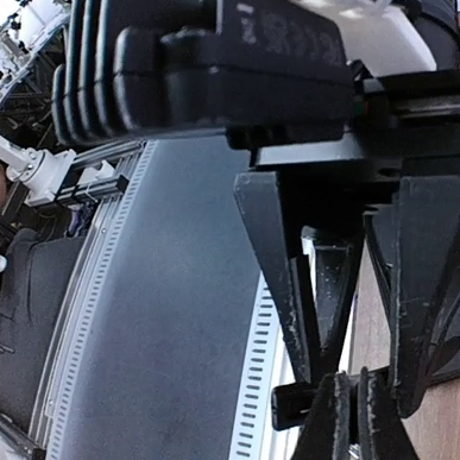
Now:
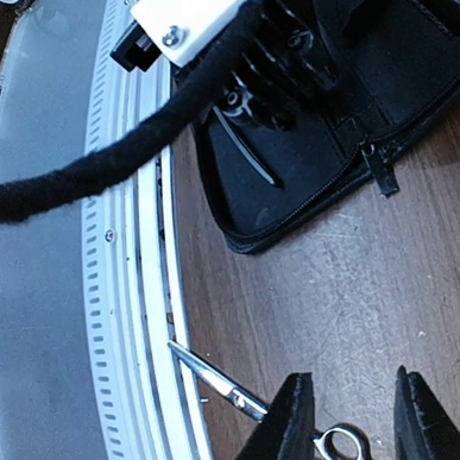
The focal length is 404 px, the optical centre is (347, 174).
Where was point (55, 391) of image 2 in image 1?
[176, 430]
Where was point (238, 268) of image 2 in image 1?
hidden
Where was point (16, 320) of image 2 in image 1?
[138, 359]
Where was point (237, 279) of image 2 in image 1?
hidden
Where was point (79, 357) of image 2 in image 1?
[220, 413]
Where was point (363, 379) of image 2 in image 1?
out of view
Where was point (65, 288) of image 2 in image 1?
[220, 358]
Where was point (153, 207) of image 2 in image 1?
hidden
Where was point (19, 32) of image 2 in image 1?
hidden
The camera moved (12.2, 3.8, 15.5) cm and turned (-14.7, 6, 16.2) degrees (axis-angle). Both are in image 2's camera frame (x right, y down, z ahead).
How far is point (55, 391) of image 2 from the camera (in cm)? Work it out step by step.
Match in image 1: (176, 430)
Lens distortion: too large to triangulate
Depth ≈ 28.9 cm
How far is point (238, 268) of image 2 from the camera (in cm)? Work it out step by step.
Match in image 1: hidden, so can't triangulate
Depth ≈ 24.0 cm
